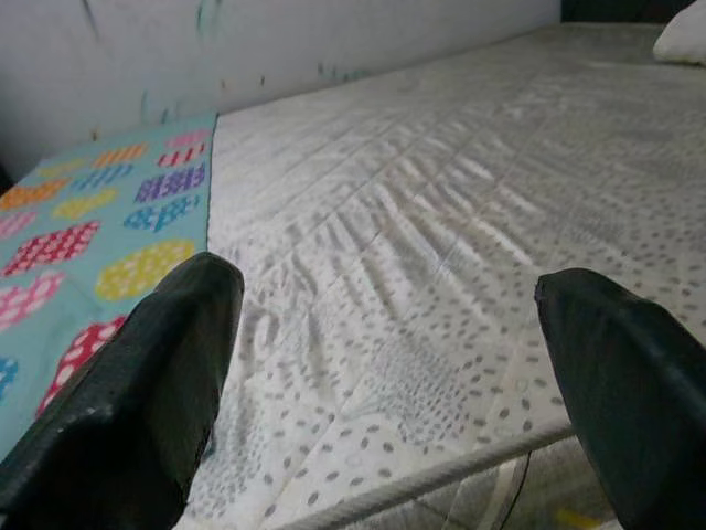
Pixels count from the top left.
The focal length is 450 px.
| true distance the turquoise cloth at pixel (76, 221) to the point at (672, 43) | 117.8 cm |
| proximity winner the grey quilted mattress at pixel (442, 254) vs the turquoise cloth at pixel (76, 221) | the grey quilted mattress |
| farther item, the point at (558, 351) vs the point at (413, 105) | the point at (413, 105) |
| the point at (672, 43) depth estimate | 88.5 cm |
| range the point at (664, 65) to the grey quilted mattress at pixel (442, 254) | 79.9 cm |
